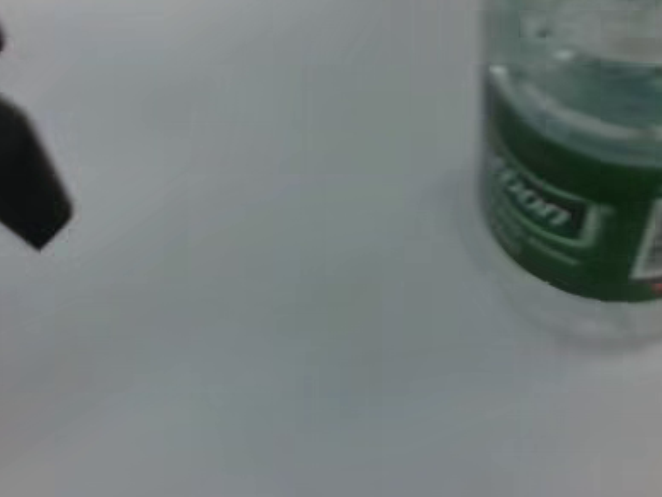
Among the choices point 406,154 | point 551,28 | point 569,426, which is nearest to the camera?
point 551,28

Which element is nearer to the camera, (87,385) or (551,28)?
(551,28)

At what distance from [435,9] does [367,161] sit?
0.06m

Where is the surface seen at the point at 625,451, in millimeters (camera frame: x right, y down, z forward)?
(65, 45, 234)

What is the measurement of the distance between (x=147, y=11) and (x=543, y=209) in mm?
161

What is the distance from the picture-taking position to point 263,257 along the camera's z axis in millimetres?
267

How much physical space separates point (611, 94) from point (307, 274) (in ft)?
0.37

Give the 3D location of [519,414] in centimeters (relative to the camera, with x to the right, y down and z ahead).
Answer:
(4.3, 3.8, 24.0)

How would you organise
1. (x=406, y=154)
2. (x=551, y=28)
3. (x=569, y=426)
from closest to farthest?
(x=551, y=28) → (x=569, y=426) → (x=406, y=154)

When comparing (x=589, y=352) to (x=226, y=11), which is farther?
(x=226, y=11)

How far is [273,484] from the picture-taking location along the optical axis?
23.8cm

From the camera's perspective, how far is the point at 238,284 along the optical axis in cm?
26.4

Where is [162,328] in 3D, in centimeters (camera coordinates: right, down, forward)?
(-4.3, 2.0, 26.0)

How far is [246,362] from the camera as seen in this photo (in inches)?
9.96

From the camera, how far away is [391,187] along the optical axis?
0.27m

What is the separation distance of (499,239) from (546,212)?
0.094 feet

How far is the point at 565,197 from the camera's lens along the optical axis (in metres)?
0.19

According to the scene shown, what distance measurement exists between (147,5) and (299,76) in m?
0.06

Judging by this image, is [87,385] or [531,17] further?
[87,385]

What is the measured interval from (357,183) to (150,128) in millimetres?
62

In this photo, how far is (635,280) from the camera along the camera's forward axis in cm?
21.2

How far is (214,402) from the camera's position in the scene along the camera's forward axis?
9.79 inches

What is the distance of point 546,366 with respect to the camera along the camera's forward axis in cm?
24.5
